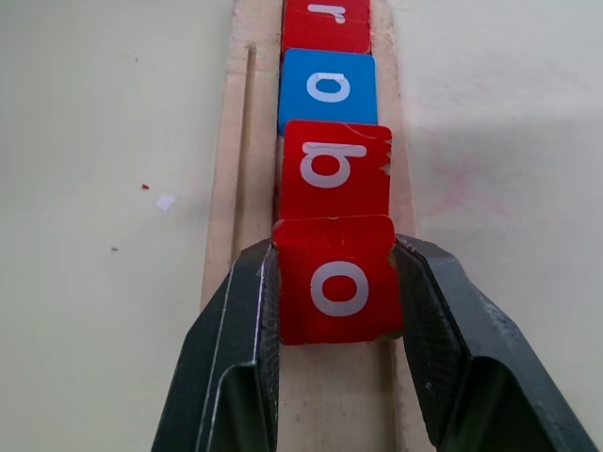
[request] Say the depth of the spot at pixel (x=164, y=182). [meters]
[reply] Approximately 0.115 m.
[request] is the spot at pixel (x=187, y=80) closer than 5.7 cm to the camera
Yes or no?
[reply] No
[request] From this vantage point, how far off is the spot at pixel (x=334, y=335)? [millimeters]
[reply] The camera is 88 mm from the spot at pixel (x=334, y=335).
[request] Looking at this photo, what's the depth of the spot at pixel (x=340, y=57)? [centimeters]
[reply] It's about 12.4 cm away.
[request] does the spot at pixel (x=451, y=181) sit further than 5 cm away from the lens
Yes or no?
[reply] Yes
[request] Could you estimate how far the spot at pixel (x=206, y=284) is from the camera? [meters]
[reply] Maybe 0.104 m.
